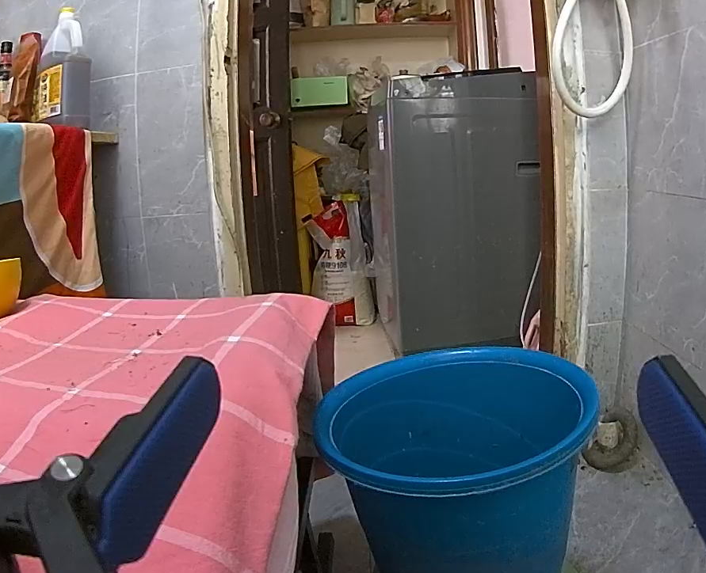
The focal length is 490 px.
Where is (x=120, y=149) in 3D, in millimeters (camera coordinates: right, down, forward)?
(-489, -263, 894)

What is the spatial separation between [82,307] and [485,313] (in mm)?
1095

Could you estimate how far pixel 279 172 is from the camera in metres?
1.705

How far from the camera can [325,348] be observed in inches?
23.03

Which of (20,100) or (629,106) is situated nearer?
(20,100)

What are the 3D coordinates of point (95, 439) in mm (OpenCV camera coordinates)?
(-161, 98, 261)

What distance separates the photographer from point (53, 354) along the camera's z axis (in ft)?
1.333

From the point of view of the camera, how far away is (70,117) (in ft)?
2.391

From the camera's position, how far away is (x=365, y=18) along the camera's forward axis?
78.03 inches

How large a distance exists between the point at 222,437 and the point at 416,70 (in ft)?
6.994

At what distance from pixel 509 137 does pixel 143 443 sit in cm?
132.4

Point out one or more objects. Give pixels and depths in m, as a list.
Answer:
- grey boxy machine (456, 212): 1.290 m
- looped white hose (627, 38): 0.697 m

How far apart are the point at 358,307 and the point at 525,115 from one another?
975mm

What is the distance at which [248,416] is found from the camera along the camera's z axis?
303 millimetres

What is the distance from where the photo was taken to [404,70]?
2.074 m

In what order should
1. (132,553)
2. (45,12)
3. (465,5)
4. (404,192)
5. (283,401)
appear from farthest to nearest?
(465,5) → (404,192) → (45,12) → (283,401) → (132,553)

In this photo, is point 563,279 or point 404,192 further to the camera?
point 404,192

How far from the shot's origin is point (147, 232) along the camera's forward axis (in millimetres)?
937
